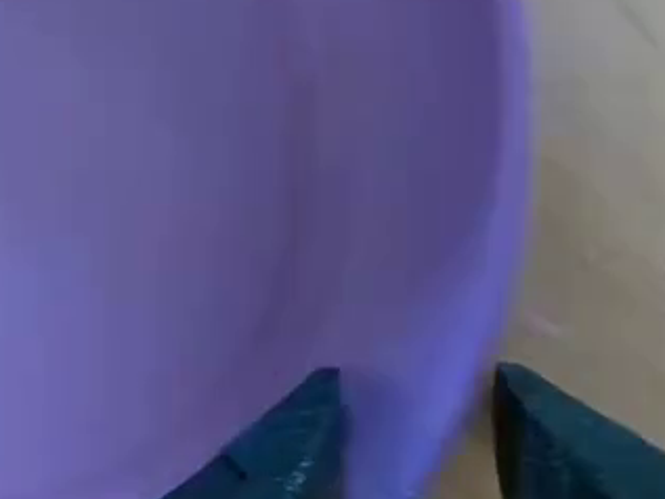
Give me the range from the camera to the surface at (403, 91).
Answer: 4.2 in
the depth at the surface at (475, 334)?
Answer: 3.9 in
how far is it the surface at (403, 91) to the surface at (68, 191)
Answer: 2.4 in
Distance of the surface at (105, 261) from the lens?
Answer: 4.7 in
